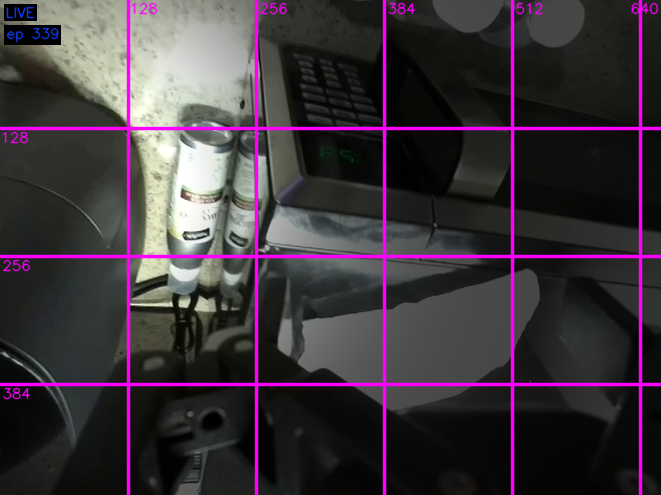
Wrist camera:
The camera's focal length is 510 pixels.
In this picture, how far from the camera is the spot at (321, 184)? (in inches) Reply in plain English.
10.4 inches.

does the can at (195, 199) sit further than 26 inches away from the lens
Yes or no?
no

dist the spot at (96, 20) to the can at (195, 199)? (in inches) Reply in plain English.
The distance is about 7.0 inches.

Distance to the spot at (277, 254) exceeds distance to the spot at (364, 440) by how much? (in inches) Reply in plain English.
7.5 inches, approximately.

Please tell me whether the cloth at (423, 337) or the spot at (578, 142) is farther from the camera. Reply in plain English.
The spot at (578, 142) is the farther one.

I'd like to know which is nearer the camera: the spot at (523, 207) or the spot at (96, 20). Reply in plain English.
The spot at (523, 207) sits closer.

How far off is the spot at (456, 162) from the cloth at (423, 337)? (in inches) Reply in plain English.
Best guess: 4.6 inches.

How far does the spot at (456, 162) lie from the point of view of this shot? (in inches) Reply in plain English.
11.3 inches.

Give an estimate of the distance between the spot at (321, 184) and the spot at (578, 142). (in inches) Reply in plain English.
~12.5 inches

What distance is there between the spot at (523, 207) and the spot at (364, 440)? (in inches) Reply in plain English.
About 10.4 inches apart.

